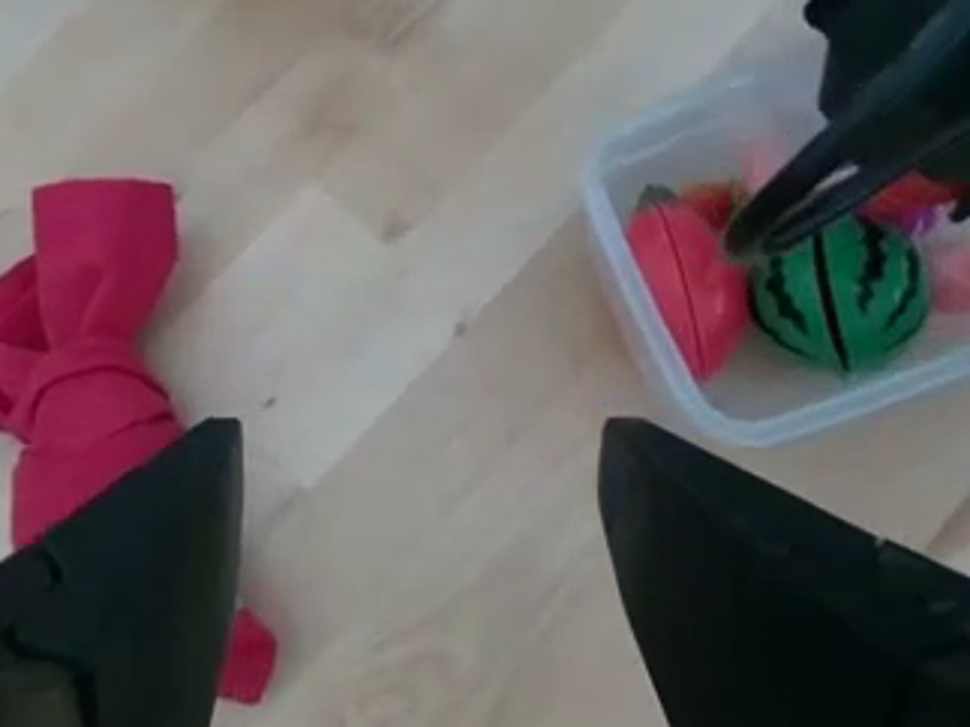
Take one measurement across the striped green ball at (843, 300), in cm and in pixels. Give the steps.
Real size ≈ 5.7 cm
Opposite edges: (775, 338), (920, 259)
Size in pixels = √((920 - 775)² + (338 - 259)²) = 165 px
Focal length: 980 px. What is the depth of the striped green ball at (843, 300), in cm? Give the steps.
Distance from the camera = focal length × real size / size in pixels = 980 × 5.7 / 165 = 33.9 cm
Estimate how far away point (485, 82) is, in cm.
43.6
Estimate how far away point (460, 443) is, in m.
0.397
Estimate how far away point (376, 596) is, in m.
0.385
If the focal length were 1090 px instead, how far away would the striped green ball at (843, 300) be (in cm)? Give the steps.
Distance from the camera = focal length × real size / size in pixels = 1090 × 5.7 / 165 = 37.7 cm
